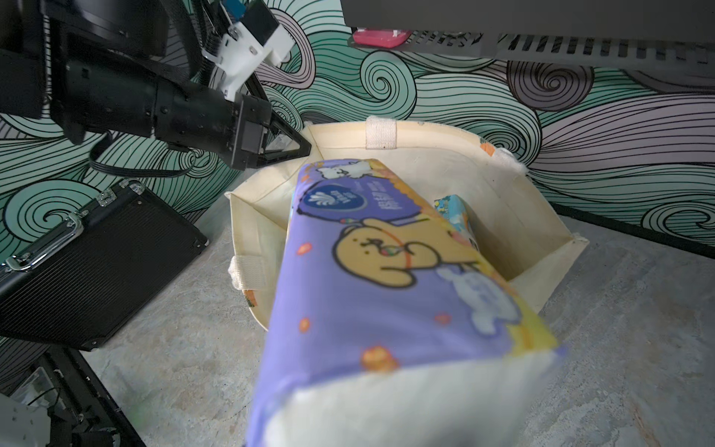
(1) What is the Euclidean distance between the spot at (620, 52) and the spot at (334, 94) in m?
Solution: 0.559 metres
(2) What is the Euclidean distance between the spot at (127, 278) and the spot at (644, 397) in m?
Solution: 0.909 metres
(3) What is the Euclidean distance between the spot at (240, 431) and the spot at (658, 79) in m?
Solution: 0.799 metres
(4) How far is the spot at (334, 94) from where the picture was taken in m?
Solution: 0.664 metres
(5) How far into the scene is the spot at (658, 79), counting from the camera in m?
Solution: 0.348 metres
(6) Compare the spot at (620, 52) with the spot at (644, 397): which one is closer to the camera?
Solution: the spot at (620, 52)
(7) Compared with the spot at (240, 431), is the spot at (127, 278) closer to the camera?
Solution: no
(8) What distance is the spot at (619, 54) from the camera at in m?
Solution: 0.236 metres
